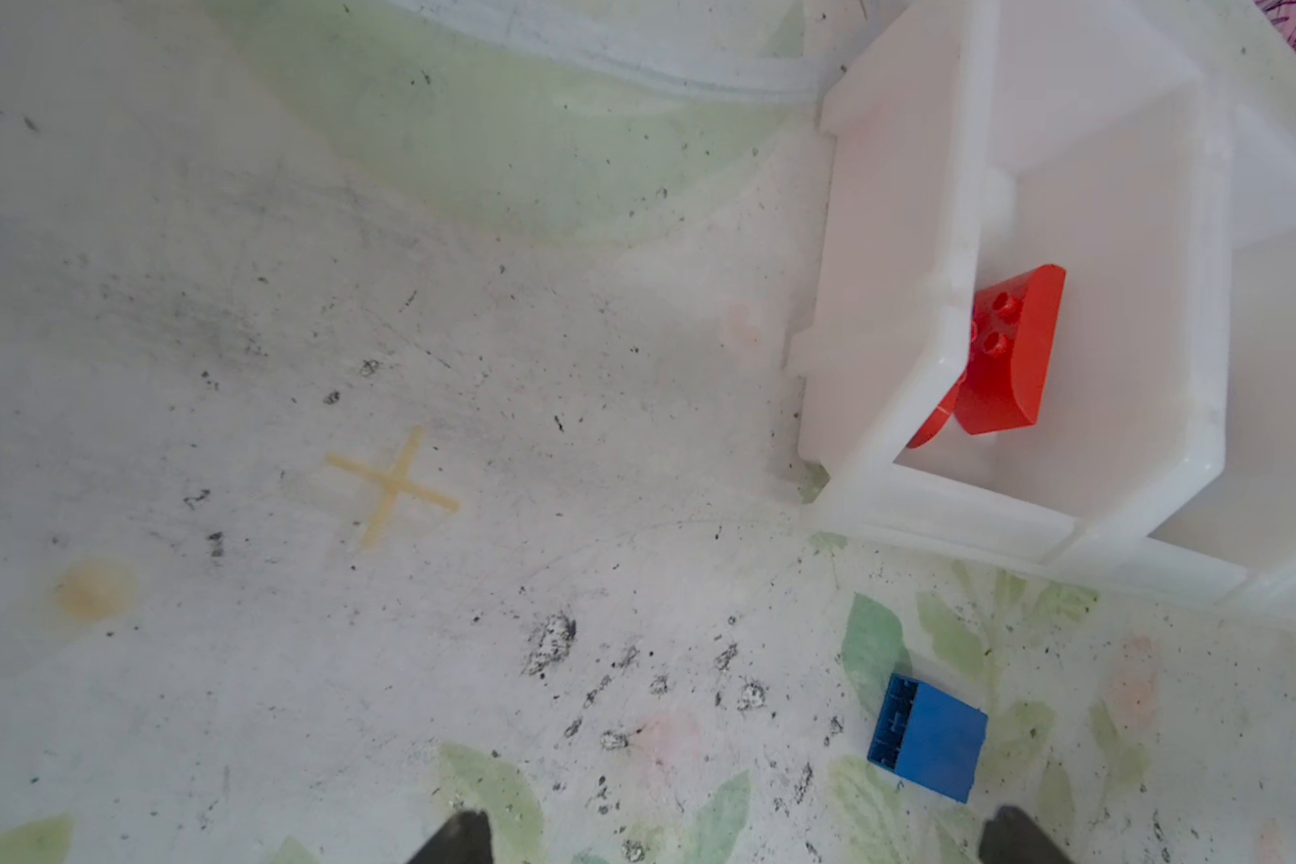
The blue lego at pixel column 931, row 732 has a width of 3.8 centimetres.
The distance between the lens and the blue lego at pixel column 931, row 732 is 23.2 centimetres.
